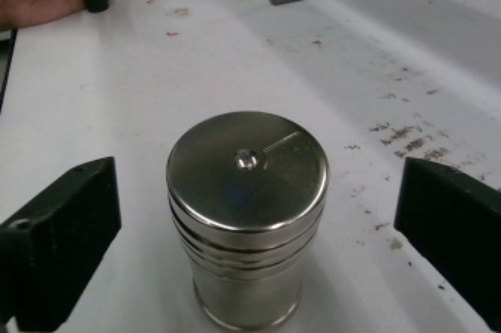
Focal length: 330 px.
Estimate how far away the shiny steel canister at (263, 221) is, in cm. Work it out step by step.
True size ≈ 3.5 cm
Edges: (174, 221), (319, 221)
Size in pixels = 319 − 174 = 145 px
Depth = focal length × true size ÷ size in pixels = 330 × 3.5 ÷ 145 = 8.0 cm
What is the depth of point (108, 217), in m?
0.09
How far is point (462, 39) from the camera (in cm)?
27.9
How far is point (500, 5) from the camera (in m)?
0.32
